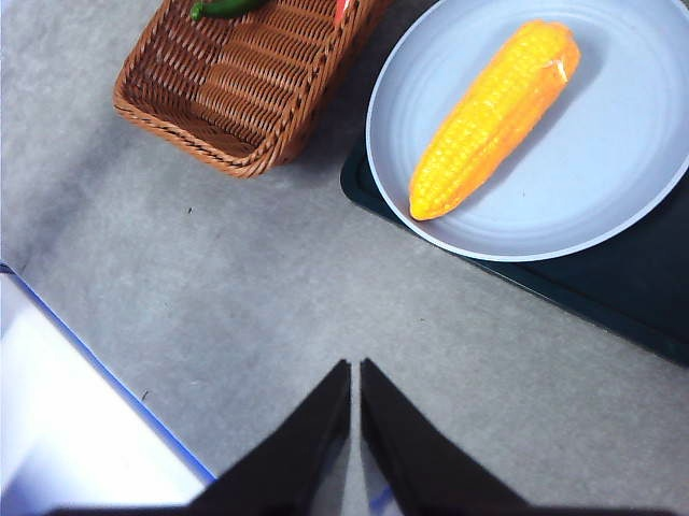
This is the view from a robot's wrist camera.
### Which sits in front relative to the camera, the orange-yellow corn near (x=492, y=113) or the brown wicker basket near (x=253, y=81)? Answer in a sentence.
When the orange-yellow corn near (x=492, y=113) and the brown wicker basket near (x=253, y=81) are compared by distance to the camera, the closer is the orange-yellow corn.

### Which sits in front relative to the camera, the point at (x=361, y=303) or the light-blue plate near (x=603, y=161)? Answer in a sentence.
When the point at (x=361, y=303) and the light-blue plate near (x=603, y=161) are compared by distance to the camera, the closer is the light-blue plate near (x=603, y=161).

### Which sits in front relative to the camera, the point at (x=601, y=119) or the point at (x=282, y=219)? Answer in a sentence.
When the point at (x=601, y=119) and the point at (x=282, y=219) are compared by distance to the camera, the closer is the point at (x=601, y=119).

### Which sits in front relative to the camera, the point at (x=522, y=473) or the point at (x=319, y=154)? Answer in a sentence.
When the point at (x=522, y=473) and the point at (x=319, y=154) are compared by distance to the camera, the closer is the point at (x=522, y=473).

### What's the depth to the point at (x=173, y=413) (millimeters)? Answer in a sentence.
The z-distance from the camera to the point at (x=173, y=413) is 370 mm.

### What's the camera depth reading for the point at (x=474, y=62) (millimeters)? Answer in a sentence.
The point at (x=474, y=62) has a depth from the camera of 339 mm.

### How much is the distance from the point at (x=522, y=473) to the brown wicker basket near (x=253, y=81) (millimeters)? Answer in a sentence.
The vector from the point at (x=522, y=473) to the brown wicker basket near (x=253, y=81) has a length of 354 mm.

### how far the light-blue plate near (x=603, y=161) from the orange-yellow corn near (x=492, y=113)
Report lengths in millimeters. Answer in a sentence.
The Euclidean distance from the light-blue plate near (x=603, y=161) to the orange-yellow corn near (x=492, y=113) measures 74 mm.

